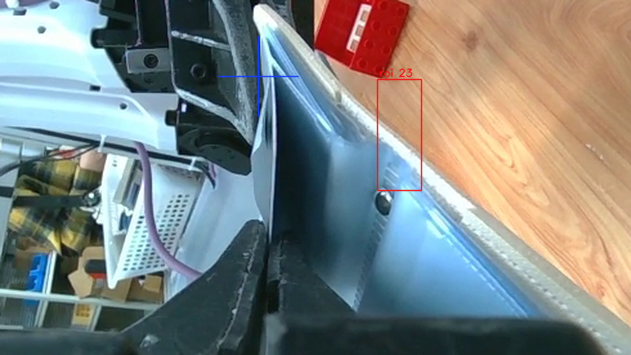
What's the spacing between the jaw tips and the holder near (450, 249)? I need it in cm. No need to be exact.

6 cm

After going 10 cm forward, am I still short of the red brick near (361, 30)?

Yes

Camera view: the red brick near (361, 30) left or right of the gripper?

Right

